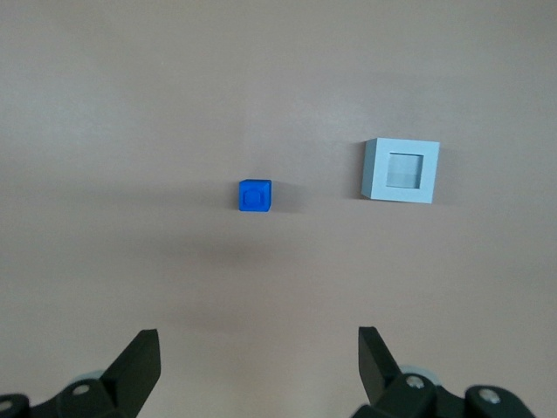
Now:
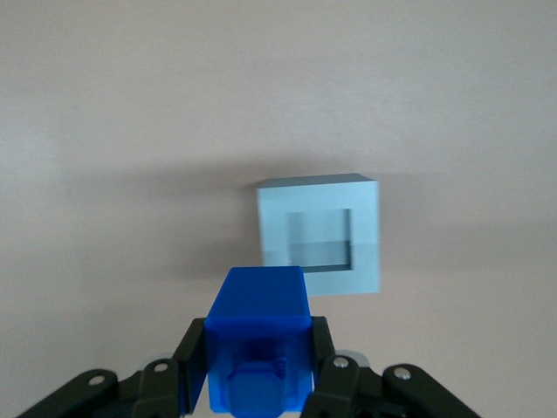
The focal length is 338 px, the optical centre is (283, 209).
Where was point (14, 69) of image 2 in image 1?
[231, 54]
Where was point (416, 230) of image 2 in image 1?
[449, 184]
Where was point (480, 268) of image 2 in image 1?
[483, 213]
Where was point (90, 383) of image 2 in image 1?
on the gripper
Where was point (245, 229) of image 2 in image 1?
[348, 169]
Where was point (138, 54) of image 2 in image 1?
[305, 57]
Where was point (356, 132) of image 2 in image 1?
[423, 120]
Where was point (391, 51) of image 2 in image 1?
[450, 78]
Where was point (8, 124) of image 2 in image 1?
[219, 85]
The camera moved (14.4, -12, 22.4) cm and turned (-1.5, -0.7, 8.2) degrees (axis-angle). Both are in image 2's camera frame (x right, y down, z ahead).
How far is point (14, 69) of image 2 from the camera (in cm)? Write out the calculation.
In image 1: (231, 54)
Lens distortion: small
Corrected for the turn = (231, 54) rotated by (1.5, 0.7, -8.2) degrees = (212, 52)
Disparity in x = 212 - 14 = 198 px
Pixels from centre = 212 - 283 = -71 px
Depth = (focal length × move right - pixels from centre × move ahead) / disparity = (338 × 14.4 - (-71) × 22.4) / 198 = (4867.2 - (-1590.4)) / 198 = 6457.6 / 198 = 32.6 cm
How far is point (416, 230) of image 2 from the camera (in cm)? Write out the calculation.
In image 1: (449, 184)
Lens distortion: small
Corrected for the turn = (449, 184) rotated by (1.5, 0.7, -8.2) degrees = (449, 151)
Disparity in y = 151 - 230 = -79 px
Pixels from centre = 151 - 209 = -58 px
Depth = (focal length × move down - pixels from centre × move ahead) / disparity = (338 × (-12) - (-58) × 22.4) / (-79) = (-4056 - (-1299.2)) / (-79) = -2756.8 / (-79) = 34.9 cm
